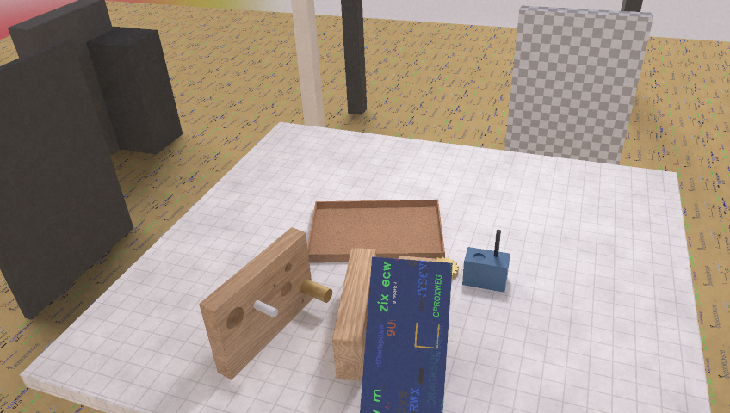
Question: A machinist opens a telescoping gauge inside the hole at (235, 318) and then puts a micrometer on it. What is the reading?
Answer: ~1.3 in

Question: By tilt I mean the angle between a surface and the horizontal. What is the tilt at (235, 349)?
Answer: ~90°

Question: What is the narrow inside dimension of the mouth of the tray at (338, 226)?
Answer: ~6.3 in

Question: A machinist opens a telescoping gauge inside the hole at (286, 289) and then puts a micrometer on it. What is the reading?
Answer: ~1.0 in

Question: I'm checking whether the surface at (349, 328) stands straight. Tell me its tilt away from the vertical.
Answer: ~90°

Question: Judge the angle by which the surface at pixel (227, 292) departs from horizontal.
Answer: ~1°

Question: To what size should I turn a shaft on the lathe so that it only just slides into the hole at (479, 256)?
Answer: ~0.7 in

